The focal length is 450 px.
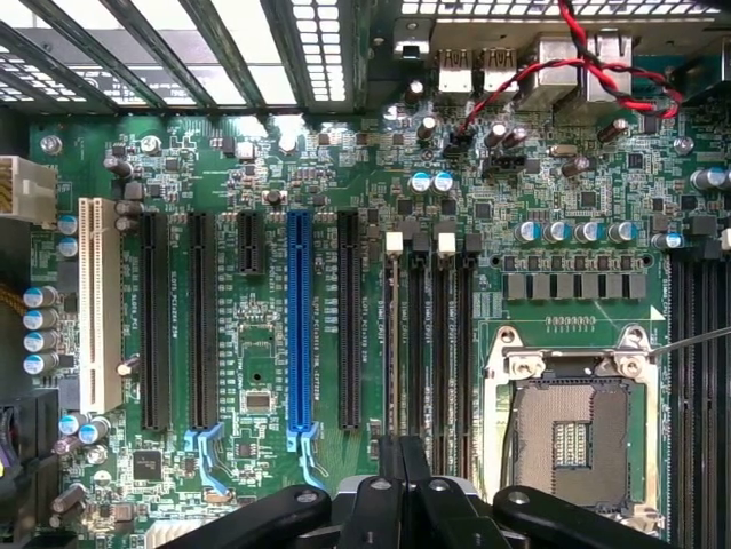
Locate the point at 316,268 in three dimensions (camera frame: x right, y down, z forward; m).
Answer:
(-0.021, -0.003, 0.193)

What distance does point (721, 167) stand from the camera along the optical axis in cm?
19.6

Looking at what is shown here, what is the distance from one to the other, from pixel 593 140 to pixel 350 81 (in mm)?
110

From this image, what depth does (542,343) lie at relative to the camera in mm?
194

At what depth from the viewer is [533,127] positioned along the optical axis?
0.20m

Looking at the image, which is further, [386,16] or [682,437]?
[682,437]

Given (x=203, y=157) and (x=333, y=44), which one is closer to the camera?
(x=333, y=44)

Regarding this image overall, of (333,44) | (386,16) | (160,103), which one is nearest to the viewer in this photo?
(333,44)

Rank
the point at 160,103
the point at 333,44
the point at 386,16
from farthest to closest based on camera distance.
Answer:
the point at 160,103, the point at 386,16, the point at 333,44

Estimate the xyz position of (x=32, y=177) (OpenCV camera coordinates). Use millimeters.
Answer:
(-130, -38, 175)

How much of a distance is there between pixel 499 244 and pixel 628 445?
0.344 ft

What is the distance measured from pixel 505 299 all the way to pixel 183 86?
154 millimetres

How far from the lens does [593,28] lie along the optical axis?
16.1cm

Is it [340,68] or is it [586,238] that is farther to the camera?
[586,238]

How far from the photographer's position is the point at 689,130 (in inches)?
7.70

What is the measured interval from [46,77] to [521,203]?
7.40 inches

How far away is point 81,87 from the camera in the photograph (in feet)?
0.55

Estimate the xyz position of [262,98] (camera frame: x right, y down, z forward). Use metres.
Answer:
(-0.041, -0.071, 0.181)

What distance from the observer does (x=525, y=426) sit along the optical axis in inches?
7.57

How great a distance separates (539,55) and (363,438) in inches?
6.62

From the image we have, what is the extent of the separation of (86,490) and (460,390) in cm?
16.6

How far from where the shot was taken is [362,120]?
7.65 inches

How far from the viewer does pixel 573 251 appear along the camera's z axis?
195 mm
